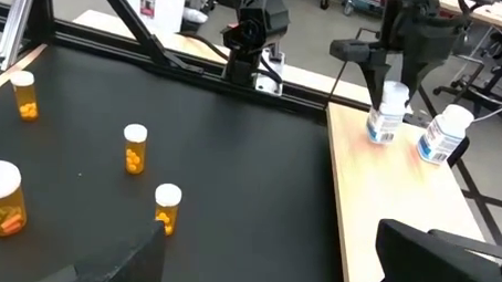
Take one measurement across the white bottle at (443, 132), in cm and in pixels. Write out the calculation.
Actual size ~ 4.9 cm
Opposite edges: (430, 123), (458, 143)
Size in the image = sqrt((458 - 430)**2 + (143 - 123)**2) = 34 px
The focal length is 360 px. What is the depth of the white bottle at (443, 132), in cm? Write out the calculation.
Distance from the camera = focal length * actual size / size in the image = 360 * 4.9 / 34 = 51.9 cm
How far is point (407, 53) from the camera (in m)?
0.46
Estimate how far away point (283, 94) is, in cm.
66.0
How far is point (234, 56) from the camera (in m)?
0.62
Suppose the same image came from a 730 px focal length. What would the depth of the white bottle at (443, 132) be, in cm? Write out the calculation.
Distance from the camera = focal length * actual size / size in the image = 730 * 4.9 / 34 = 105.2 cm
